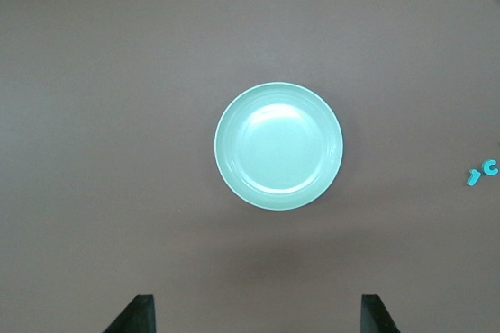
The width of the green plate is 8 in.
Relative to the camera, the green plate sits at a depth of 22 in.
